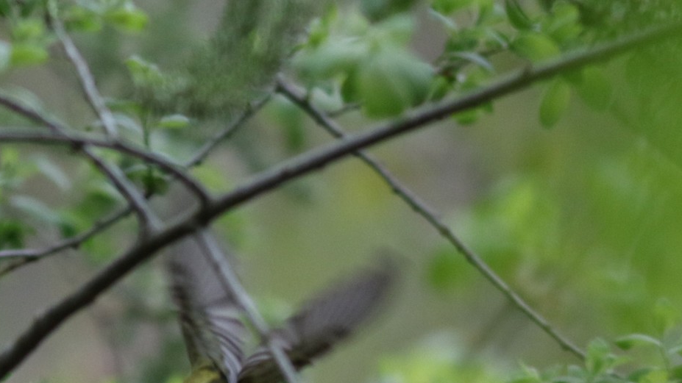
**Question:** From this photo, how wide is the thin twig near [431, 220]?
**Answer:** 0.004 m

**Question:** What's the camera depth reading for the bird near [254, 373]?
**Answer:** 0.491 m

